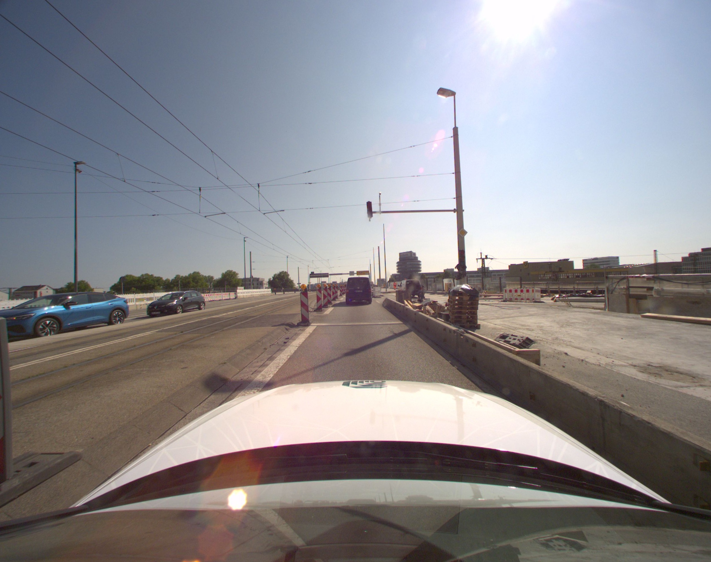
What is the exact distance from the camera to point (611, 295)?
11835 millimetres

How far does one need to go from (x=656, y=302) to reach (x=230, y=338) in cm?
1485

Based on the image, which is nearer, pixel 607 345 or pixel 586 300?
pixel 607 345

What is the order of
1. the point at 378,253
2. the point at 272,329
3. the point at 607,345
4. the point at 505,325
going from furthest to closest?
the point at 378,253 → the point at 505,325 → the point at 272,329 → the point at 607,345

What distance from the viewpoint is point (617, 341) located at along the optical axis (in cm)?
641

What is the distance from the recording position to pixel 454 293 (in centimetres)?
973

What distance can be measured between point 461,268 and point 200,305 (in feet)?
58.2

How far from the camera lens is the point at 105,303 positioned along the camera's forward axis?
38.9 feet

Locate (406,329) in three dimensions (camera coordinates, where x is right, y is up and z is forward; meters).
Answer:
(1.47, -1.58, 8.49)

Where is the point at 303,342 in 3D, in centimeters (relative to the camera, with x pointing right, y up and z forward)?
(-149, -161, 690)

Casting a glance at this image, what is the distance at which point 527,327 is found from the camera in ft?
28.6

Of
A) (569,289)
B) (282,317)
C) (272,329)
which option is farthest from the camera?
(569,289)

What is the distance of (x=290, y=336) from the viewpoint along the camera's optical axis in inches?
302

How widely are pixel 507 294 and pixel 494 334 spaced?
16994 millimetres

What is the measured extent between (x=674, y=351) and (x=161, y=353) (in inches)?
422

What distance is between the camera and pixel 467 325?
27.8 feet

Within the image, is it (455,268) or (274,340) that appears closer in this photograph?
(274,340)

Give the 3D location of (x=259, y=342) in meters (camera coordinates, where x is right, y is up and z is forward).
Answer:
(-2.37, -1.47, 6.22)

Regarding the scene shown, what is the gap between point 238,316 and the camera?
12238 mm

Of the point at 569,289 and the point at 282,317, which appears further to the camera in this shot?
the point at 569,289

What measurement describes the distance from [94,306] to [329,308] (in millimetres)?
10529

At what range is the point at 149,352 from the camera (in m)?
5.95

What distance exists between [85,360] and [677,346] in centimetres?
1253
